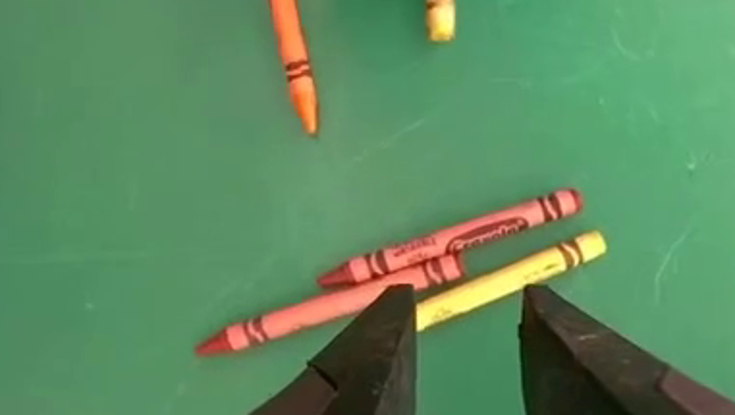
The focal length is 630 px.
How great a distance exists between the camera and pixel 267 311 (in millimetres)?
212

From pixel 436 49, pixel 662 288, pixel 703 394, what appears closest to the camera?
pixel 703 394

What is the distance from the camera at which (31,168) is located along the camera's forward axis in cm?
22.8

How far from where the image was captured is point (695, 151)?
21.0 centimetres

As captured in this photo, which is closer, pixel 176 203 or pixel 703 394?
pixel 703 394

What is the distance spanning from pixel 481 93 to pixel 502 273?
6.4 centimetres

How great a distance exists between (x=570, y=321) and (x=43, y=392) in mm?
189

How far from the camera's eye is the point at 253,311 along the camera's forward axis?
21.2cm

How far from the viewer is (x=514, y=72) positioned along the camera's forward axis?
0.221 m

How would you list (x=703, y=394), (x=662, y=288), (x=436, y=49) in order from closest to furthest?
(x=703, y=394)
(x=662, y=288)
(x=436, y=49)

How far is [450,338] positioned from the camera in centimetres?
20.5

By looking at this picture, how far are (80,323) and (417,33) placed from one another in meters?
0.152

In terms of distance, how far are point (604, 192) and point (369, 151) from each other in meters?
0.082

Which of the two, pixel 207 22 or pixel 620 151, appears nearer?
pixel 620 151

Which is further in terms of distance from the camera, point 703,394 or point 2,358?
point 2,358

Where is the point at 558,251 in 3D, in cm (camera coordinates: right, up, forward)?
(6.3, -1.4, 20.1)

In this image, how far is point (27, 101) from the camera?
23.3 cm

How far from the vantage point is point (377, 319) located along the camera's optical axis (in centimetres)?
8.9

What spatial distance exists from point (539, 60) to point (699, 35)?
0.060 meters

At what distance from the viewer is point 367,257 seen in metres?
0.207

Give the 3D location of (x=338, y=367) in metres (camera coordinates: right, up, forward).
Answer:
(-0.003, -0.019, 0.075)

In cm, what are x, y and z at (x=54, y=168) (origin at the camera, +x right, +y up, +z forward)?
(-10.8, 1.3, 22.7)

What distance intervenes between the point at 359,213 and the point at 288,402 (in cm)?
15.0
